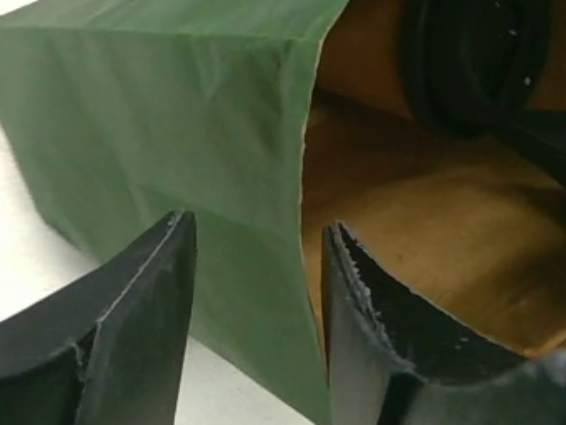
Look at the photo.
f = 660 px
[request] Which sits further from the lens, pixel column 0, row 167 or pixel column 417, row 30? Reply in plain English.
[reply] Comparing pixel column 0, row 167 and pixel column 417, row 30, the more distant object is pixel column 0, row 167.
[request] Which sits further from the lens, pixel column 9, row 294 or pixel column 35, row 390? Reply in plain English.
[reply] Comparing pixel column 9, row 294 and pixel column 35, row 390, the more distant object is pixel column 9, row 294.
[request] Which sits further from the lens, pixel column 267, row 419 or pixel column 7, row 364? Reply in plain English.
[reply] Comparing pixel column 267, row 419 and pixel column 7, row 364, the more distant object is pixel column 267, row 419.
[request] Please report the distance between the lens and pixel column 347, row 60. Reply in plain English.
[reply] The z-distance from the camera to pixel column 347, row 60 is 26.4 cm.
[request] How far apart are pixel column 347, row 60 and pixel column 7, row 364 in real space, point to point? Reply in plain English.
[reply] The distance separating pixel column 347, row 60 and pixel column 7, row 364 is roughly 21.9 cm.
